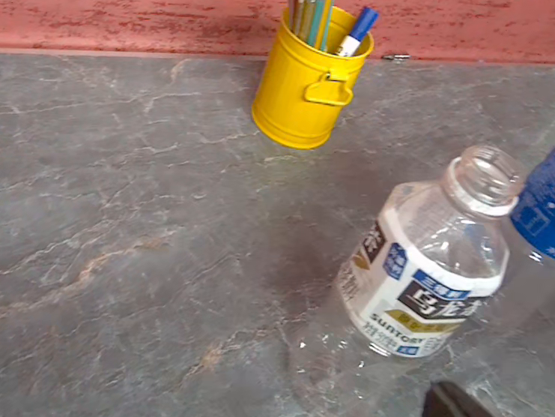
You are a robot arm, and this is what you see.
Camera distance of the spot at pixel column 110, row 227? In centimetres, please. Roughly 41.9 cm from the viewpoint.
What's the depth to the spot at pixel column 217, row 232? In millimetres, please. Around 454 mm.
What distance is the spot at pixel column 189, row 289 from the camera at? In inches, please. Somewhere near 16.2 in.
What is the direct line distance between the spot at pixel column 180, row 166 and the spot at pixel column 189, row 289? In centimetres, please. It comes to 12.6 cm.
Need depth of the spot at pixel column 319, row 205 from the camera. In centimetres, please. About 51.4 cm from the camera.
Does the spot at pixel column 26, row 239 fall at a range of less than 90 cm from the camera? Yes.
